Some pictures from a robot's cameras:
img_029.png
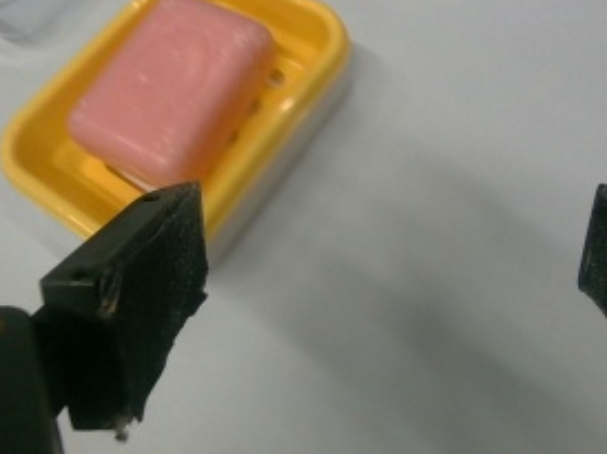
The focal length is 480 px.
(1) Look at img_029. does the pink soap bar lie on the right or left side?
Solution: left
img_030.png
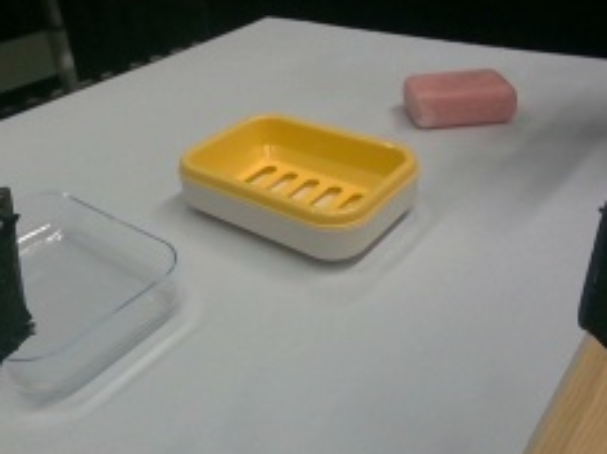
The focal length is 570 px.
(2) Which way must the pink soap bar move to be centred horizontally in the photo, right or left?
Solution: left
